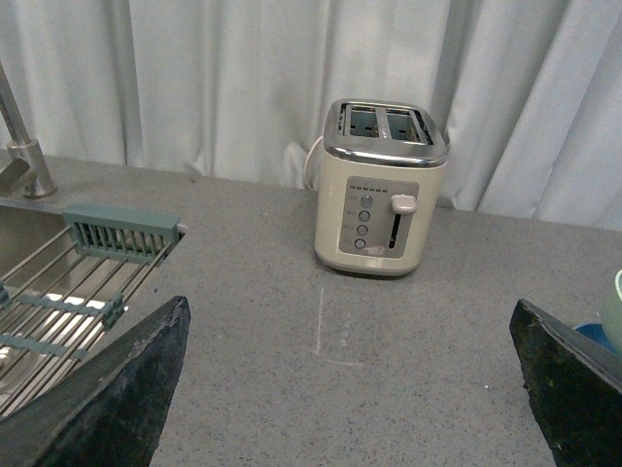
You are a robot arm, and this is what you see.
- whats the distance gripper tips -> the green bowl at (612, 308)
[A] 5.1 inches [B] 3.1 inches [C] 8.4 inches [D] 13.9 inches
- D
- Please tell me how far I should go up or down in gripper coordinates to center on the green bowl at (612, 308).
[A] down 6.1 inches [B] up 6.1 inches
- A
